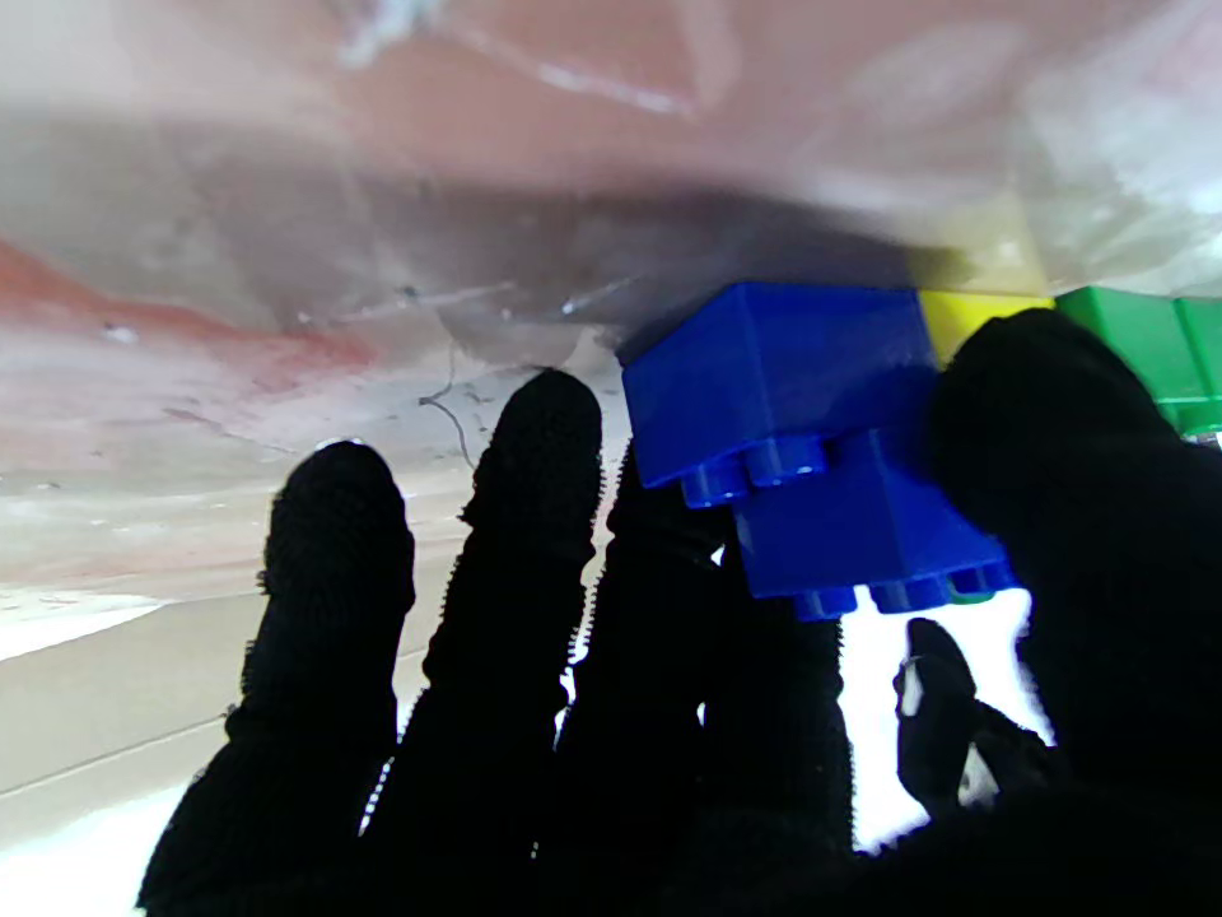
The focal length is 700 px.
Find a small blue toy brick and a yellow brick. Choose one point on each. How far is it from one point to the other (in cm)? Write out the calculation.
Small blue toy brick: pixel (775, 371), depth ~ 7.8 cm
Yellow brick: pixel (956, 310), depth ~ 9.5 cm
Gap across the image ~ 3.1 cm
Depth gap = 9.5 - 7.8 = 1.7 cm
Straight-line distance = sqrt(gap across the image**2 + depth gap**2) = sqrt(3.1**2 + 1.7**2) = 3.5 cm
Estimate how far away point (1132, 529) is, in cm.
5.7
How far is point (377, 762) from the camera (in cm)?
9.4
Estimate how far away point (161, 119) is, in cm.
4.6
